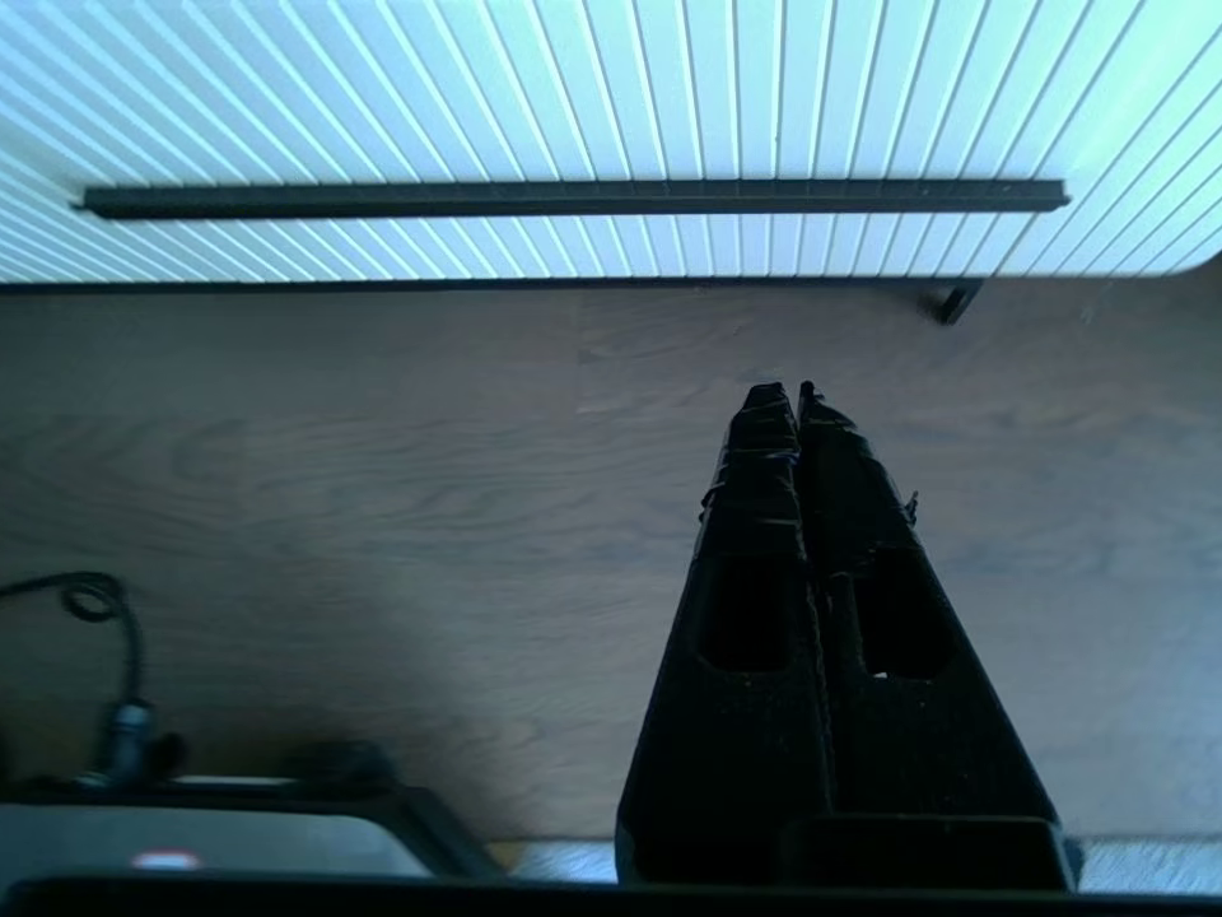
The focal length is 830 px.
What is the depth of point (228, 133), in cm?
44.0
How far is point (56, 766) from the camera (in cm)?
70.6
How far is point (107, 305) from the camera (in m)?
0.781
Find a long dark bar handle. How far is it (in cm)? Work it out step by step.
Pixel: (574, 200)
Edges: (78, 204), (1065, 194)
Span in pixels = √((1065 − 78)² + (204 − 194)²) = 987 px
Physical span ≈ 59.2 cm
Distance = focal length × physical span / span in pixels = 830 × 59.2 / 987 = 49.8 cm
